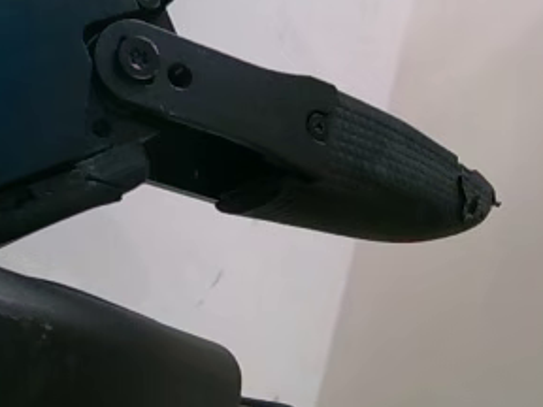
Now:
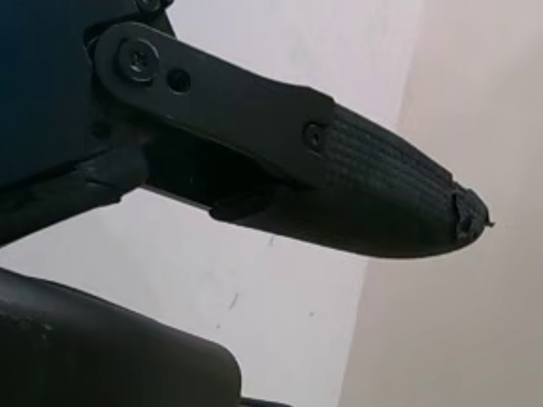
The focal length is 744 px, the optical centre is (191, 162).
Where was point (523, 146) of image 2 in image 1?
[513, 131]
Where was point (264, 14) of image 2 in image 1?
out of view
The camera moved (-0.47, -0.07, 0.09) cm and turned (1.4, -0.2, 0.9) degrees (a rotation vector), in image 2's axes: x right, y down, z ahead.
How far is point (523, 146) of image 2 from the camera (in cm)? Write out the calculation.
In image 1: (513, 131)
Lens distortion: small
With the camera's turn undone = (513, 131) rotated by (-1.4, 0.2, -0.9) degrees = (515, 144)
Shift in x = 515 - 523 = -8 px, too small to triangulate
Depth ≈ 48.0 cm
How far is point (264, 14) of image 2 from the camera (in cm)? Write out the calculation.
In image 1: out of view, so can't triangulate
Depth ≈ 34.9 cm
